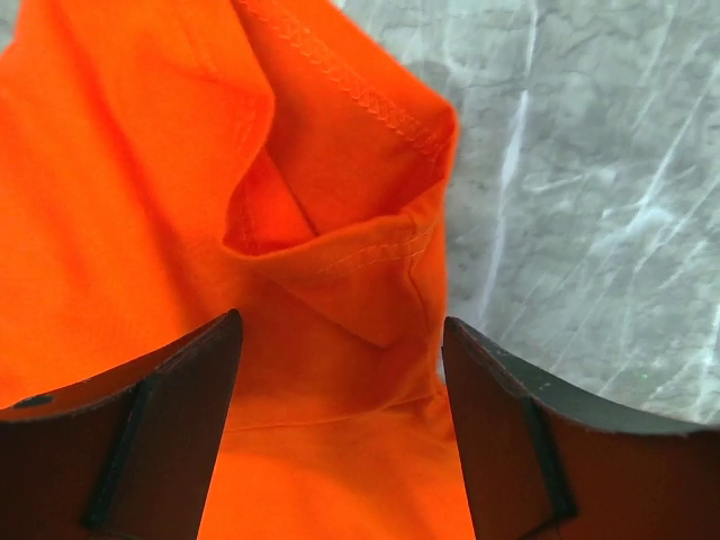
camera depth of the spot at pixel (x=205, y=486): 11.7 cm
the spot at pixel (x=699, y=149) depth beyond the spot at pixel (x=99, y=488): 9.4 cm
camera-to-spot at pixel (x=624, y=102) distance: 15.5 cm
sensor-to-spot at pixel (x=648, y=45) distance: 15.0 cm
the spot at pixel (x=677, y=334) distance to camera: 18.7 cm
the spot at pixel (x=423, y=82) depth estimate: 14.3 cm
